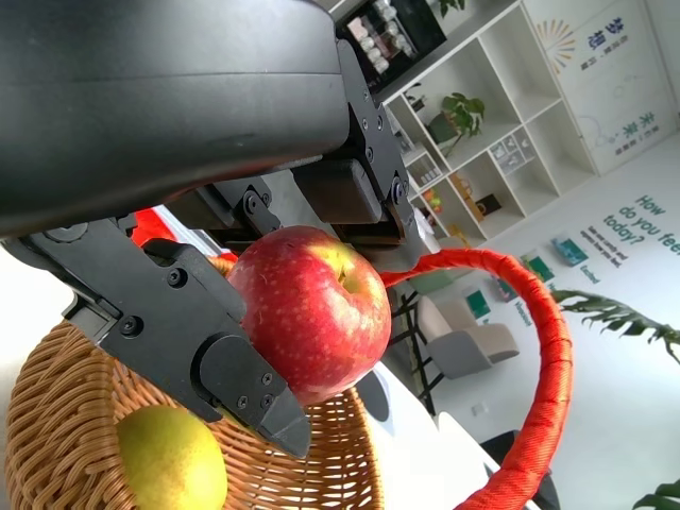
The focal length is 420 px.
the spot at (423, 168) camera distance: 3.88 m.
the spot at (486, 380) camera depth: 2.98 m.
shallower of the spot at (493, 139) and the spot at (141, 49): The spot at (141, 49).
